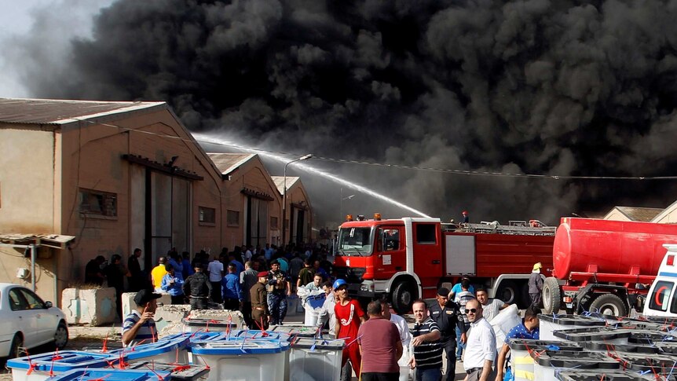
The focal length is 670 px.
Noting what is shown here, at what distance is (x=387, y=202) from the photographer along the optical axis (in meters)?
38.6

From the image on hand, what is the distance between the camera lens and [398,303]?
15758 mm

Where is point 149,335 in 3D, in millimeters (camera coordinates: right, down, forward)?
(-1593, 1225, 5645)

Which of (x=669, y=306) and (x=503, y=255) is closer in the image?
(x=669, y=306)

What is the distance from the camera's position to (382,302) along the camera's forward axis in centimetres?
601

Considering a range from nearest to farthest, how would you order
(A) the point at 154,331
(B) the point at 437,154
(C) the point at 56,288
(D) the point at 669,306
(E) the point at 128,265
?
(A) the point at 154,331
(D) the point at 669,306
(C) the point at 56,288
(E) the point at 128,265
(B) the point at 437,154

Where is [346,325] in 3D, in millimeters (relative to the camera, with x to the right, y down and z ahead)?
(83, 1357, 6727)

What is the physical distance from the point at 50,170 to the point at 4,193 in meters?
1.05

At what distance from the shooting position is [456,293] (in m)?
11.5

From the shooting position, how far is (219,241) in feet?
72.0

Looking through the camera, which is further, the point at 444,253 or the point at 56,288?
the point at 444,253

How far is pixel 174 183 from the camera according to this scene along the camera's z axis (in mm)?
18719

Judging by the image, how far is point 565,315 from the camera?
7285 millimetres

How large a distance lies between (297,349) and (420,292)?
1040 cm

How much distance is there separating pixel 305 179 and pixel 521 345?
1517 inches

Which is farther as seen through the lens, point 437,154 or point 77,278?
point 437,154

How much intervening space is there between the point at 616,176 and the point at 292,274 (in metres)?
28.3

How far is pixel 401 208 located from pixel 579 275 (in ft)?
77.2

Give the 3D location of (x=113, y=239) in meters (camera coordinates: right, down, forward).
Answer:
(-4.97, 1.08, 14.79)

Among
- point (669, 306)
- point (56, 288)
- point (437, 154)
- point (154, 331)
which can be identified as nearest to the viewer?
point (154, 331)

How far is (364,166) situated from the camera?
1630 inches

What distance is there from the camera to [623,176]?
39.4 m

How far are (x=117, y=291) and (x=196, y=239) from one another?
640 cm
